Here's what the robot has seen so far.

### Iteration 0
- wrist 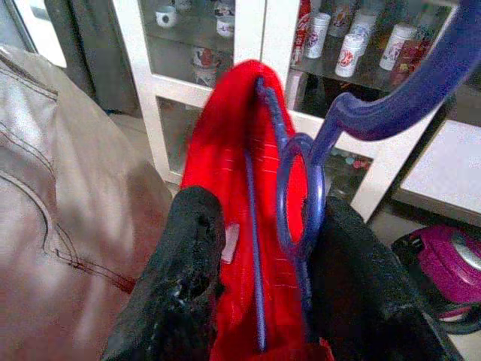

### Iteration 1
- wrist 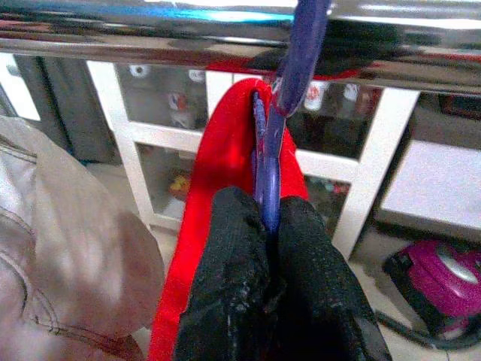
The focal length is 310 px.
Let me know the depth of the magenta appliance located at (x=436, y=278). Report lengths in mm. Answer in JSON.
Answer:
{"result_mm": 815}
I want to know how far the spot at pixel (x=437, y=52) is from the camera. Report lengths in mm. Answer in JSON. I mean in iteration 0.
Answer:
{"result_mm": 51}
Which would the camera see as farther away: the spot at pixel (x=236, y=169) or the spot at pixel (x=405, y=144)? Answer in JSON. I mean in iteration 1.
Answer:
{"result": "spot at pixel (x=405, y=144)"}
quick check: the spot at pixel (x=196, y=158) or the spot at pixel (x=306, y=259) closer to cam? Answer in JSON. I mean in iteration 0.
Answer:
{"result": "spot at pixel (x=306, y=259)"}
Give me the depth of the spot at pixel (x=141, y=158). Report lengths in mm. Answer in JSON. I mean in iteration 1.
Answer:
{"result_mm": 901}
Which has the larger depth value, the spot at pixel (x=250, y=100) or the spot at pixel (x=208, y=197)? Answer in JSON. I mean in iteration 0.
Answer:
{"result": "spot at pixel (x=250, y=100)"}
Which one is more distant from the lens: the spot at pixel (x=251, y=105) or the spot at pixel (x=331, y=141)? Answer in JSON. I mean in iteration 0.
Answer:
{"result": "spot at pixel (x=251, y=105)"}
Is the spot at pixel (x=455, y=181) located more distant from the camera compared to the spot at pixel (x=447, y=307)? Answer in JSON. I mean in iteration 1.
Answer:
{"result": false}
